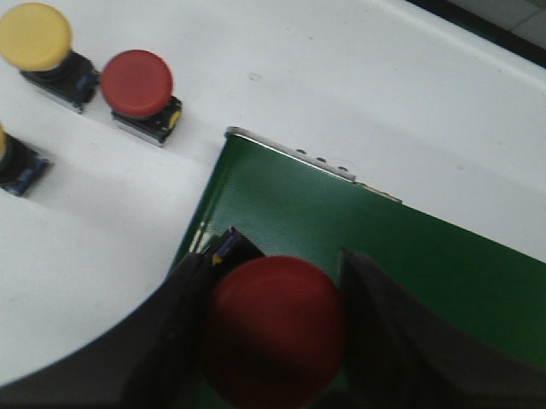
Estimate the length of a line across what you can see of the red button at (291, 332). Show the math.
Physical span ≈ 3.5 cm
Edges: (202, 332), (345, 332)
Span in pixels = 345 - 202 = 143 px
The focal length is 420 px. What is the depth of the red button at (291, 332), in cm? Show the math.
Depth = focal length · physical span / span in pixels = 420 · 3.5 / 143 = 10.3 cm
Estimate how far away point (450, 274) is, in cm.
25.2
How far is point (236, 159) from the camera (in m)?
0.239
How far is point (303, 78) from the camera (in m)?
0.328
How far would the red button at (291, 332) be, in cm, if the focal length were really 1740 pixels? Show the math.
Depth = focal length · physical span / span in pixels = 1740 · 3.5 / 143 = 42.6 cm
